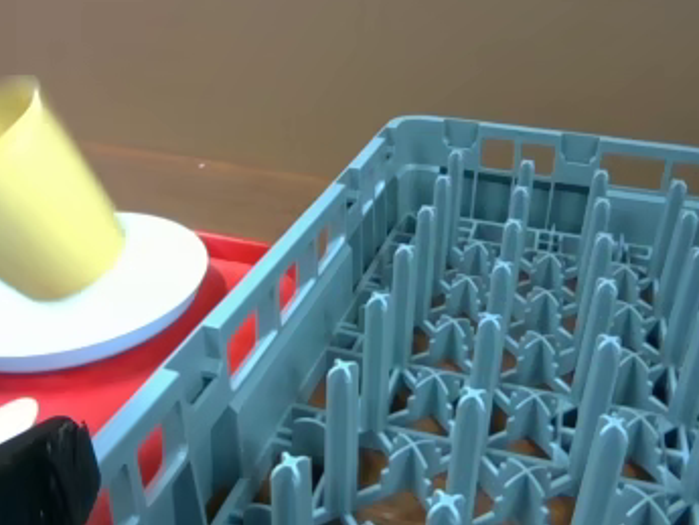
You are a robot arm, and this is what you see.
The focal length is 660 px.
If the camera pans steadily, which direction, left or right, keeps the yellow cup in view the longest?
Left.
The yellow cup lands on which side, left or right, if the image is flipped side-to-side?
Right.
